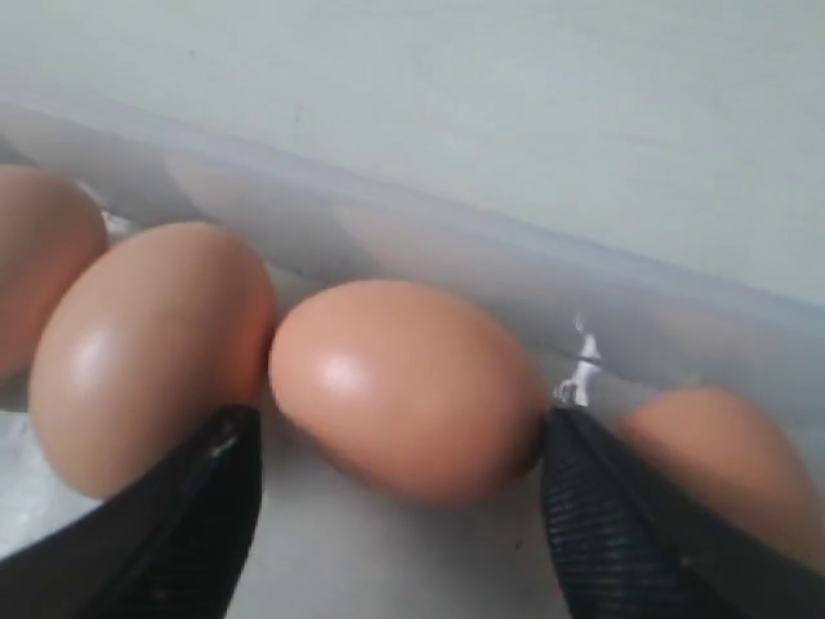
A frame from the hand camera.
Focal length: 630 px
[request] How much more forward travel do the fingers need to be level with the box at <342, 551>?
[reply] Approximately 0.017 meters
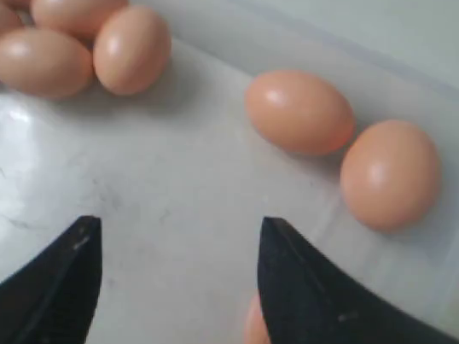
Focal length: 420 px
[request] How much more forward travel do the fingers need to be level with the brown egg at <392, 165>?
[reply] Approximately 0.071 meters
